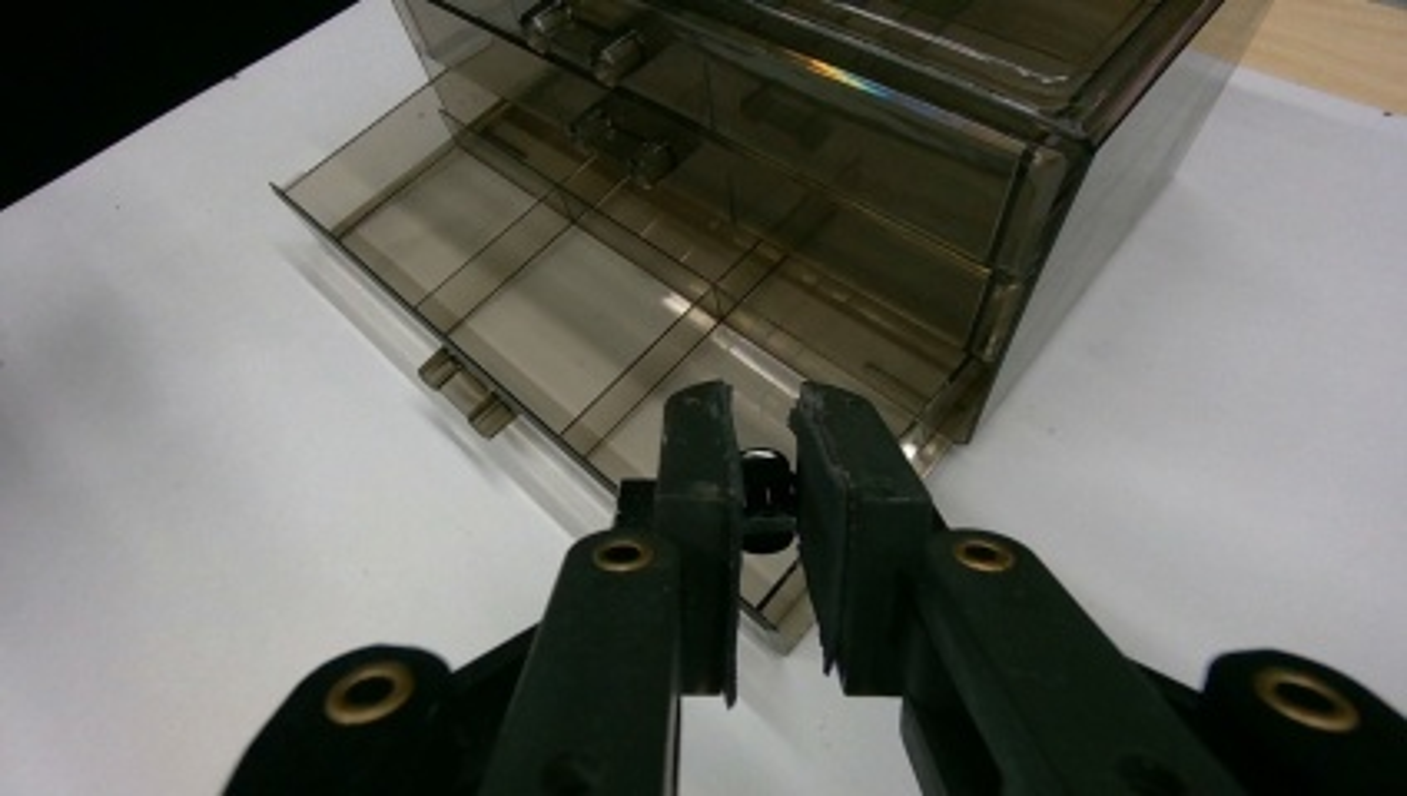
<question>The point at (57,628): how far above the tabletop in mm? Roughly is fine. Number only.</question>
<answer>0</answer>
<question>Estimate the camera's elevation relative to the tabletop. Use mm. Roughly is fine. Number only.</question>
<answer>183</answer>
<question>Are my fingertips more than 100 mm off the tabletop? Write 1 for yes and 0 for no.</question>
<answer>0.</answer>
